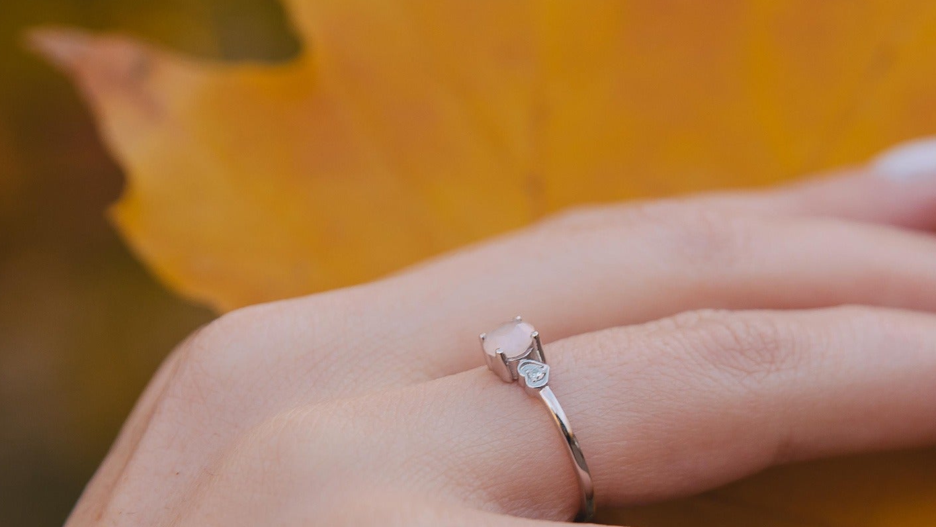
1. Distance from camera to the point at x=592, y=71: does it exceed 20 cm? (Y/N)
N
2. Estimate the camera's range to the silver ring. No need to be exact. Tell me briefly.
The silver ring has a depth from the camera of 12 cm.
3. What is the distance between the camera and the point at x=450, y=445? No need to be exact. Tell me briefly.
The distance from the camera to the point at x=450, y=445 is 12 cm.
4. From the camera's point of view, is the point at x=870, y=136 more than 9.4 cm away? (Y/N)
Y
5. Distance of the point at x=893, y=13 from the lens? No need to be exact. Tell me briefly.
From the lens, the point at x=893, y=13 is about 14 cm away.
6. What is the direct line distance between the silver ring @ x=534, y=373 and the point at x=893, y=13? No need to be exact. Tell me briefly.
Measured in 3D, the distance from the silver ring @ x=534, y=373 to the point at x=893, y=13 is 6 cm.
